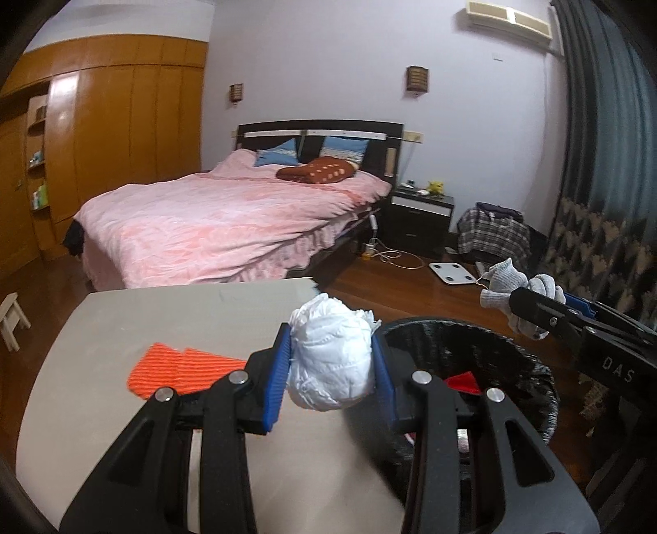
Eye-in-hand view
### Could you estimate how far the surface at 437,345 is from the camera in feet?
1.4 feet

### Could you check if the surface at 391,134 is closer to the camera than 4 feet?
no

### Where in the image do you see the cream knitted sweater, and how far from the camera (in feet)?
not found

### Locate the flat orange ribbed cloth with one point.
181,370

